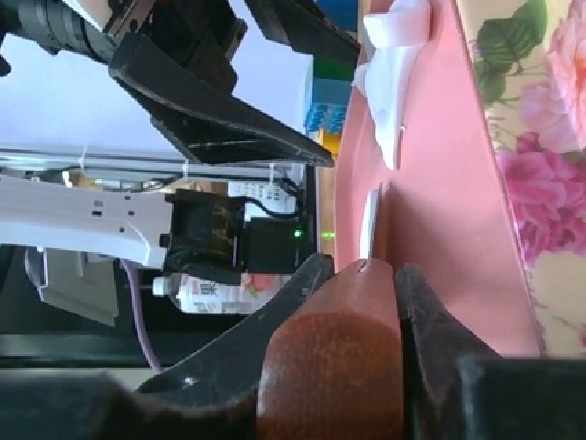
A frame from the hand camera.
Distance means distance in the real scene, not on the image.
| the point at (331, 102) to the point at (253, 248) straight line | 246 millimetres |
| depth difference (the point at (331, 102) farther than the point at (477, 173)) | 253 millimetres |
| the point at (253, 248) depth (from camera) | 632 millimetres |
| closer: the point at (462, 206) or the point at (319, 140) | The point at (462, 206) |
